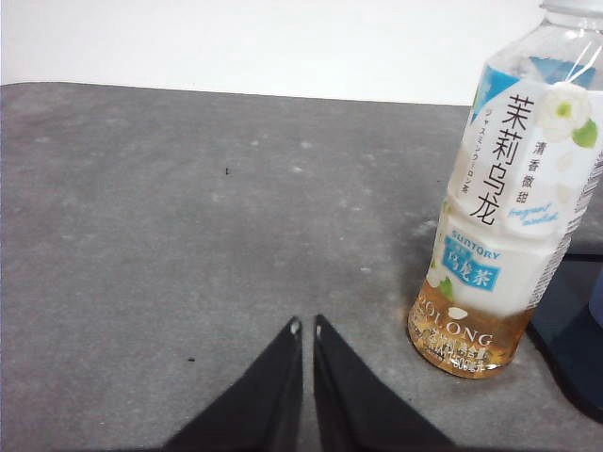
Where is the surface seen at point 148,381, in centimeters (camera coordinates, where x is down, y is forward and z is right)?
(8.5, 23.6, -8.8)

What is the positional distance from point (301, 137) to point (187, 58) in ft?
0.825

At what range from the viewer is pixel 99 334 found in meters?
0.261

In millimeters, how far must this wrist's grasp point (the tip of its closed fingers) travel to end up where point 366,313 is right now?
179

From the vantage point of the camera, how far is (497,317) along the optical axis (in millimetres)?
227

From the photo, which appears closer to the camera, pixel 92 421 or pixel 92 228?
pixel 92 421

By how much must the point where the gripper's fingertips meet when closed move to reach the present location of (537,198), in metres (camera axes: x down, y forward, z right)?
(-0.042, 0.065, 0.099)

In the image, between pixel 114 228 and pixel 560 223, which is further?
pixel 114 228

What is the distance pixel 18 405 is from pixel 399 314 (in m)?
0.228

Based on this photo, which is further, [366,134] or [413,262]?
[366,134]

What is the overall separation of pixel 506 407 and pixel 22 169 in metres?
0.462

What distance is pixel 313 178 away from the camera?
0.462 meters

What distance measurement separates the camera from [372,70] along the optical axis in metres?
0.693

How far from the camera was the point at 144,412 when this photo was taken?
22.1cm

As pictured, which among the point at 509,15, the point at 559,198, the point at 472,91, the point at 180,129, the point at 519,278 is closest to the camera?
the point at 559,198

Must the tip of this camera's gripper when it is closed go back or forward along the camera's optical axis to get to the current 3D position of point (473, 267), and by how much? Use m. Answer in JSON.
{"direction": "forward", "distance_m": 0.094}

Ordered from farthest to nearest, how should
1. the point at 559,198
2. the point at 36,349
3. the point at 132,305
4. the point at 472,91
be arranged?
the point at 472,91 > the point at 132,305 > the point at 36,349 > the point at 559,198

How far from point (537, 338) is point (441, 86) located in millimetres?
538

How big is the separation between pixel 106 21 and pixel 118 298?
0.515m

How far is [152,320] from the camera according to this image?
27.4 cm

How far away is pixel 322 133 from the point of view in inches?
22.65

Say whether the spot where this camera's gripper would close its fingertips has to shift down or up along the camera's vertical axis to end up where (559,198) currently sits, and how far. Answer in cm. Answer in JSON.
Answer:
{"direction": "up", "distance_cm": 4.2}

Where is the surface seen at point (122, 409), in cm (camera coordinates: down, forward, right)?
(9.4, 22.2, -9.6)

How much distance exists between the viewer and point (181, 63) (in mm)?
665

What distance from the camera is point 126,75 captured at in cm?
67.1

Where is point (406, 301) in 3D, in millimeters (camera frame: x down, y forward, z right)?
(54, 309, 71)

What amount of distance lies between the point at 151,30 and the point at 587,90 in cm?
62.9
